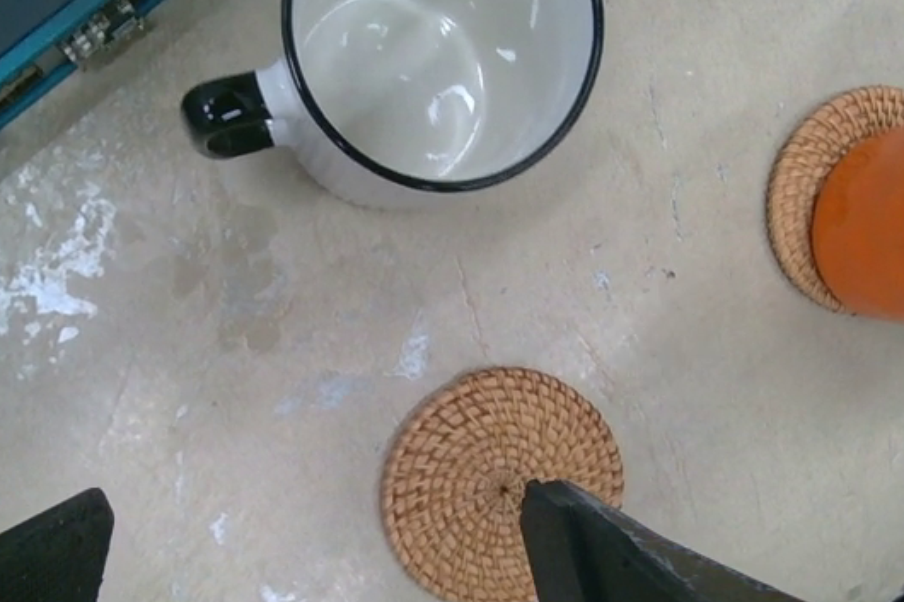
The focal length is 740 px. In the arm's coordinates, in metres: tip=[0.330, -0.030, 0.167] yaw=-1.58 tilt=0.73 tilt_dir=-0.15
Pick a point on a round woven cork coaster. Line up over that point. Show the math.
Round woven cork coaster: pixel (504, 428)
Spot straight below the gripper: (299, 397)
Gap right in the image: about 0.086 m
Gap up in the image: about -0.014 m
Image right, in the arm's axes = (cos(yaw), sin(yaw)) = (cos(-1.58), sin(-1.58)) = (-0.009, -1.000)
Image up, in the arm's axes = (-sin(yaw), cos(yaw)) = (1.000, -0.009)
Move = gap right * image right + gap up * image up = 0.086 * (-0.009, -1.000) + (-0.014) * (1.000, -0.009) = (-0.015, -0.086) m
Target = tip + move = (0.330, -0.030) + (-0.015, -0.086) = (0.315, -0.116) m
Distance to move = sqrt((-0.015)^2 + (-0.086)^2) = 0.087 m
Lined up already (within 0.02 m)? 0.087 >= 0.02, so no
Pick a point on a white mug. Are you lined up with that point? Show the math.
White mug: pixel (418, 96)
Spot straight below the gripper: (299, 397)
Gap right in the image: about 0.048 m
Gap up in the image: about 0.120 m
Image right, in the arm's axes = (cos(yaw), sin(yaw)) = (cos(-1.58), sin(-1.58)) = (-0.009, -1.000)
Image up, in the arm's axes = (-sin(yaw), cos(yaw)) = (1.000, -0.009)
Move = gap right * image right + gap up * image up = 0.048 * (-0.009, -1.000) + 0.120 * (1.000, -0.009) = (0.120, -0.049) m
Target = tip + move = (0.330, -0.030) + (0.120, -0.049) = (0.450, -0.079) m
Distance to move = sqrt(0.120^2 + (-0.049)^2) = 0.130 m
Lined up (within 0.02 m)? 0.130 >= 0.02, so no
